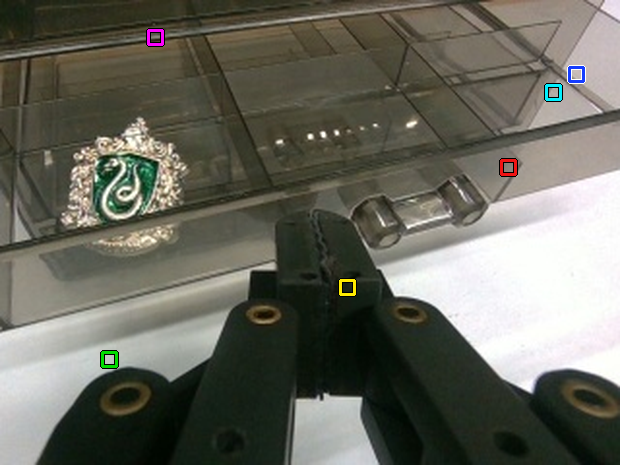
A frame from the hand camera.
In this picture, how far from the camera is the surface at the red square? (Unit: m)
Around 0.127 meters.

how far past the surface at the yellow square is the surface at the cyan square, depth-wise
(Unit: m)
Estimated 0.118 meters.

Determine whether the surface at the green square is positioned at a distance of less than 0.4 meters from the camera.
yes

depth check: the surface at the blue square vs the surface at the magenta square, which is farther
The surface at the blue square.

